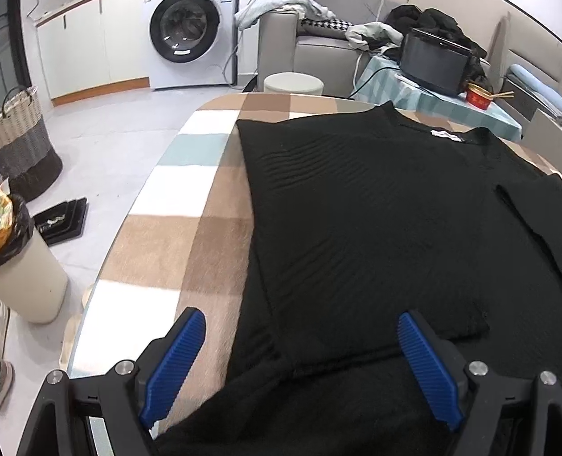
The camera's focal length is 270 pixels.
If I'm looking through this camera, how far away is the black knit sweater at column 376, row 207?
A: 36.7 cm
B: 23.8 cm
C: 56.7 cm
D: 87.6 cm
B

Along the viewing direction, how far away is the washing machine at column 189, row 33?
A: 160.9 cm
B: 91.4 cm
A

the depth at the red bowl at column 479, row 99?
A: 177.8 cm
B: 83.9 cm
B

For this image, determine the depth of the round stool at column 293, row 84.
A: 119.7 cm
B: 231.5 cm
A

how far the surface at column 352, row 148 from the washing machine at column 189, row 33
A: 205.3 cm
B: 422.8 cm
A

For this photo, is the checked tablecloth at column 184, row 233 or the surface at column 352, row 148 closer to the camera?
A: the checked tablecloth at column 184, row 233
B: the surface at column 352, row 148
A

How far is the surface at column 256, row 97 from me, looking through this camera?
A: 22.0 cm
B: 11.3 cm
C: 42.9 cm
D: 5.8 cm
C

What's the camera depth reading for the black appliance at column 434, row 64?
A: 127.3 cm
B: 52.2 cm
C: 81.5 cm
C

